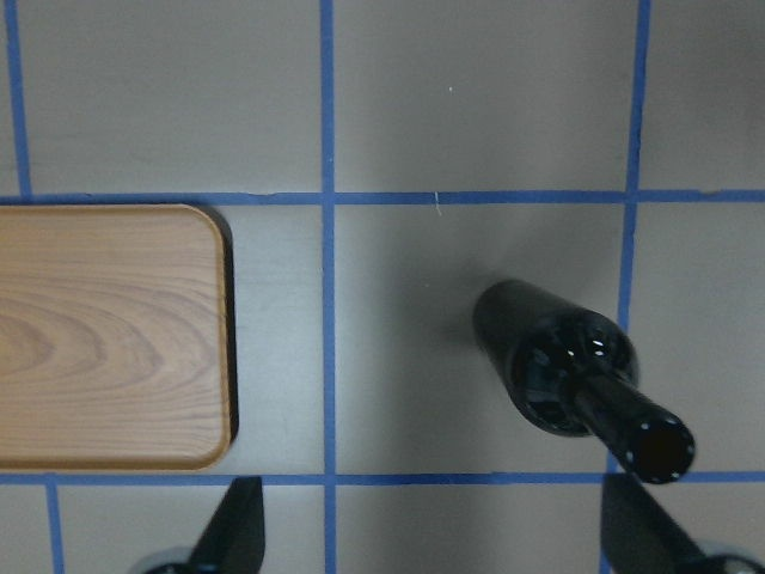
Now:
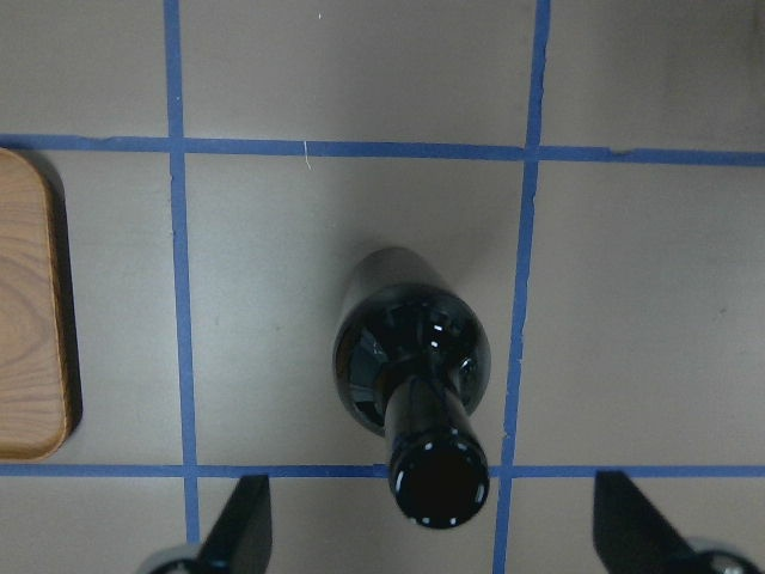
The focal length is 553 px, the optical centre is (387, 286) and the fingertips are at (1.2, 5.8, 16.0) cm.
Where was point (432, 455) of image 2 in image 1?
[650, 432]
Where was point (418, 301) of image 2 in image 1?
[574, 323]
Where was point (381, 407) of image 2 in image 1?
[566, 405]
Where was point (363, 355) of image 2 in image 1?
[537, 368]
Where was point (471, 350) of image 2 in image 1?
[628, 359]
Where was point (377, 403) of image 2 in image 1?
[561, 402]
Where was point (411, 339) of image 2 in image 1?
[579, 353]
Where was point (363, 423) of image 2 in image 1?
[536, 421]
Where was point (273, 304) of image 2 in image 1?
[406, 331]
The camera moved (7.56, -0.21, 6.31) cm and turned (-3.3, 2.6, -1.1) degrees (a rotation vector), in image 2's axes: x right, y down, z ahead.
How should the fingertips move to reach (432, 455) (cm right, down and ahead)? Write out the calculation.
Same point in image 1: (650, 432)
Lens distortion: small
With the camera's turn undone = (650, 432) rotated by (3.3, -2.6, 1.1) degrees = (614, 400)
Parallax in x = 614 − 432 = 182 px
Pixels from centre = 614 − 387 = 227 px
Depth = (focal length × move right − pixels from centre × move ahead) / parallax = (553 × 7.56 − 227 × 6.31) / 182 = (4180.68 − 1432.37) / 182 = 2748.31 / 182 = 15.1 cm
Right of the camera = (x − centre x) × depth / focal length = (432 − 387) × 15.1 / 553 = 1.2 cm
Down from the camera = (y − centre y) × depth / focal length = (455 − 286) × 15.1 / 553 = 4.6 cm
Offset = (right, down, depth) − fingertips = (1.2, 4.6, 15.1) − (1.2, 5.8, 16.0) = (0.0, -1.2, -0.9) cm
Between the fingers? maybe
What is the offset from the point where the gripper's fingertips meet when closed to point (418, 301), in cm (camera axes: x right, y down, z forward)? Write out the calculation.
Same point in image 1: (574, 323)
Lens distortion: small
With the camera's turn undone = (574, 323) rotated by (3.3, -2.6, 1.1) degrees = (546, 294)
Parallax in x = 546 − 418 = 128 px
Pixels from centre = 546 − 387 = 159 px
Depth = (focal length × move right − pixels from centre × move ahead) / parallax = (553 × 7.56 − 159 × 6.31) / 128 = (4180.68 − 1003.29) / 128 = 3177.39 / 128 = 24.8 cm
Right of the camera = (x − centre x) × depth / focal length = (418 − 387) × 24.8 / 553 = 1.4 cm
Down from the camera = (y − centre y) × depth / focal length = (301 − 286) × 24.8 / 553 = 0.7 cm
Offset = (right, down, depth) − fingertips = (1.4, 0.7, 24.8) − (1.2, 5.8, 16.0) = (0.2, -5.1, 8.8) cm
Between the fingers? no
